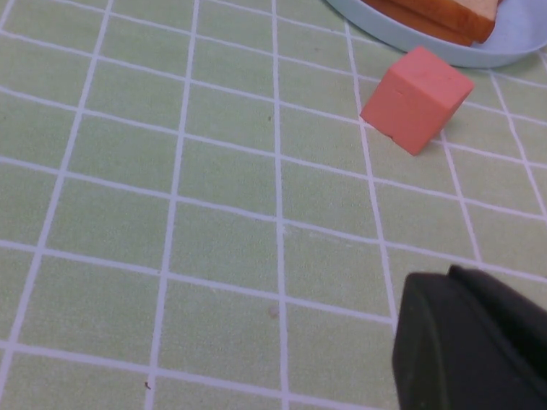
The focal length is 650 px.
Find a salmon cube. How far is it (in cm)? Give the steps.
Pixel: (415, 98)
Opposite edges: (389, 136), (443, 61)
Span in pixels = √((443 - 389)² + (136 - 61)²) = 92 px
Real span ≈ 4.7 cm
Distance from the camera = focal length × real span / span in pixels = 650 × 4.7 / 92 = 33.2 cm
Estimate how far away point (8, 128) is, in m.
0.263
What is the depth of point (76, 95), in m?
0.287
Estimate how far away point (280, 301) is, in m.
0.242
